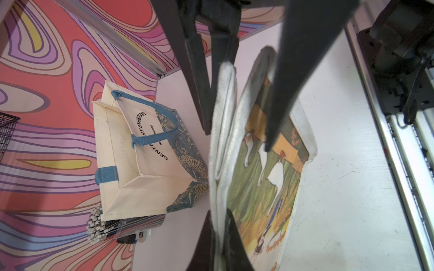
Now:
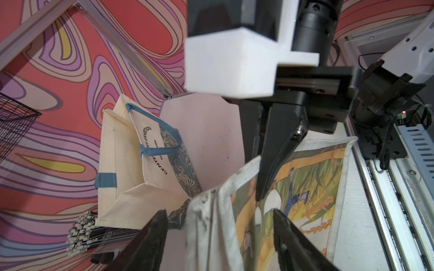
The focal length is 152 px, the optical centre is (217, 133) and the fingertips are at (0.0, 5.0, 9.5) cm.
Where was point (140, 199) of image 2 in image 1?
[142, 189]
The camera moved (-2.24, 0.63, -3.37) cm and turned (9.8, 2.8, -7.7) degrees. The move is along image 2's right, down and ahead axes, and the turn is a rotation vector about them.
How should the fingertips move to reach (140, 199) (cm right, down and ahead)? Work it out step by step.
Same point in image 1: (142, 189)
Lens distortion: small
Without the rotation = (142, 189) rotated by (-9.8, -2.8, 7.7) degrees = (117, 210)
Shift in x = 117 − 140 = -23 px
Pixels from centre = 117 − 217 = -100 px
Depth = (focal length × move right − pixels from centre × move ahead) ÷ shift = (152 × (-2.24) − (-100) × (-3.37)) ÷ (-23) = (-340.48 − 337) ÷ (-23) = -677.48 ÷ (-23) = 29.5 cm
Right of the camera ≈ -15.1 cm
Down from the camera ≈ 12.0 cm
Offset = (right, down, depth) − fingertips = (-15.1, 12.0, 29.5) − (0.0, 5.0, 9.5) = (-15.1, 7.0, 20.0) cm
Between the fingers? no
